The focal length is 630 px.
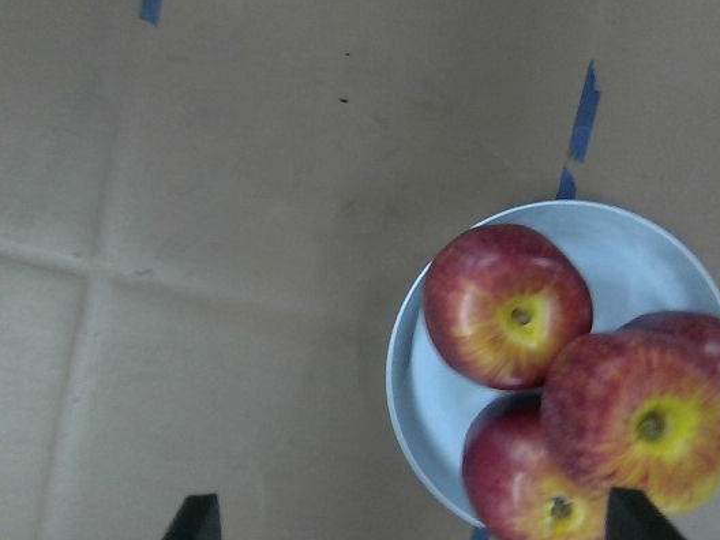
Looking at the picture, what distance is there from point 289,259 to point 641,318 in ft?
0.589

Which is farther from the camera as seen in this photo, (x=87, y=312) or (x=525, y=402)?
(x=87, y=312)

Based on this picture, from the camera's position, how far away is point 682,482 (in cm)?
22.5

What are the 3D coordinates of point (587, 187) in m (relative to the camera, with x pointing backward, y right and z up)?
(-0.339, 0.121, 0.044)

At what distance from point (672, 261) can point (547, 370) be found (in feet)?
0.380

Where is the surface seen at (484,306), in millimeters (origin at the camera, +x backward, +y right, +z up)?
(-271, 53, -15)

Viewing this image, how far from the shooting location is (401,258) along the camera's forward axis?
13.38 inches

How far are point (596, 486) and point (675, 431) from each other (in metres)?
0.035

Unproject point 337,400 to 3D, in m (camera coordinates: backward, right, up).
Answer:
(-0.345, -0.012, -0.071)

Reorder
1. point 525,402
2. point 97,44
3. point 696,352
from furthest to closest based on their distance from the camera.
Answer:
point 97,44
point 525,402
point 696,352

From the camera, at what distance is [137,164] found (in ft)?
1.096

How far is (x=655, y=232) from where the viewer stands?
0.330 m

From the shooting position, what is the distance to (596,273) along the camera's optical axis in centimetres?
34.1

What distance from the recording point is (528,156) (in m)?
0.337

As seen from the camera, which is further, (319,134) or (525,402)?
(319,134)

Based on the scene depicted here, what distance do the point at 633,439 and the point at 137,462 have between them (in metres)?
0.254

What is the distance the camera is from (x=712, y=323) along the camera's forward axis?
0.948 feet

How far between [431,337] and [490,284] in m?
0.042

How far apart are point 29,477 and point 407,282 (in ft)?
0.764

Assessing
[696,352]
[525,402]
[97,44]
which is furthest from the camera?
[97,44]

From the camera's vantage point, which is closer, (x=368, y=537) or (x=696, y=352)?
(x=696, y=352)

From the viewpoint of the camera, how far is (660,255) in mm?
336

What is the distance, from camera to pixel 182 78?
332 millimetres
